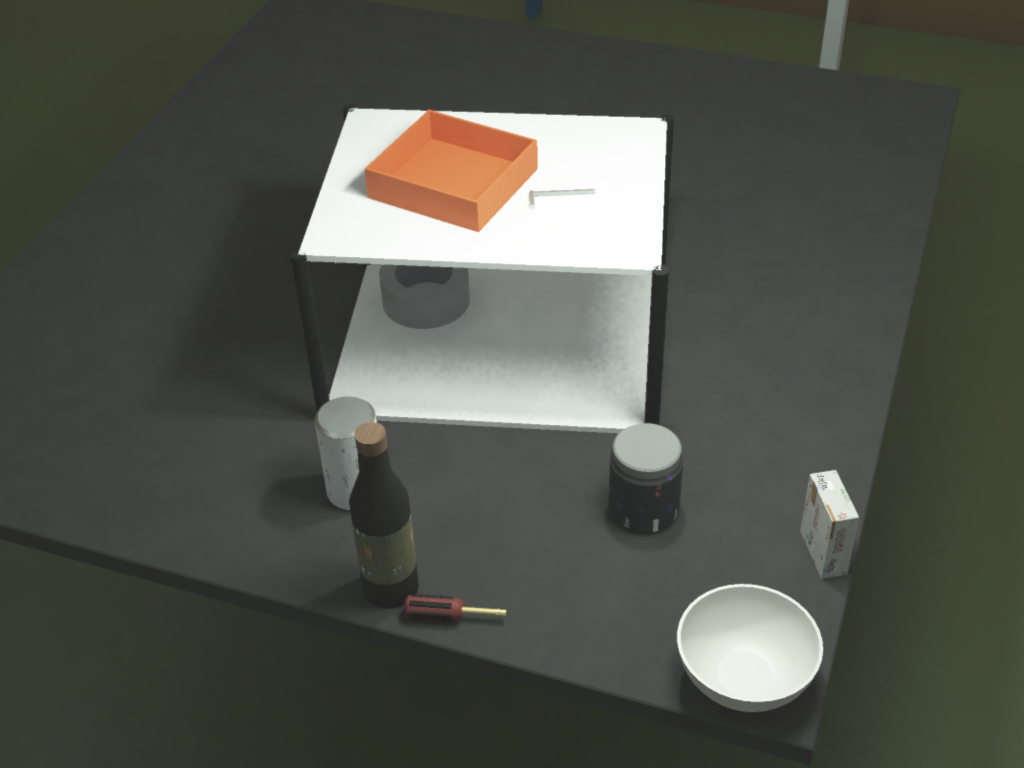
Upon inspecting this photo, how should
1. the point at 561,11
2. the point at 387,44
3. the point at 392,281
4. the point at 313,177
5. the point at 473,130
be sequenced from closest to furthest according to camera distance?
the point at 473,130, the point at 392,281, the point at 313,177, the point at 387,44, the point at 561,11

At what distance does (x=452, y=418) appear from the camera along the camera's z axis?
166.1 centimetres

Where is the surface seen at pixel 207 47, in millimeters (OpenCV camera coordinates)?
(-804, -889, 3670)

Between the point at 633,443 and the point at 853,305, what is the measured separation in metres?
0.475

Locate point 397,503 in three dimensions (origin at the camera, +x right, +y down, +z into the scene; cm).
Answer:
(-11.3, 11.8, 137.3)

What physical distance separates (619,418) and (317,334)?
369mm

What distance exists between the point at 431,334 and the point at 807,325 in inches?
18.96

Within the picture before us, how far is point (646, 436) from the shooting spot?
4.919 ft

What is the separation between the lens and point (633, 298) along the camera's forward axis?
1.817 m

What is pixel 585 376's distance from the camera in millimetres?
1709

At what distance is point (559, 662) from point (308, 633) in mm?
933

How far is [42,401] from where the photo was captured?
67.50 inches

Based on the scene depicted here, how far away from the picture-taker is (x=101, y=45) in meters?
3.694

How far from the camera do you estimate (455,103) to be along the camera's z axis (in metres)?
2.199

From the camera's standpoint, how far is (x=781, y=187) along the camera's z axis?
6.583 feet

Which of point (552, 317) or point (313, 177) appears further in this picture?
point (313, 177)

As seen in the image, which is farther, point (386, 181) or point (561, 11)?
point (561, 11)
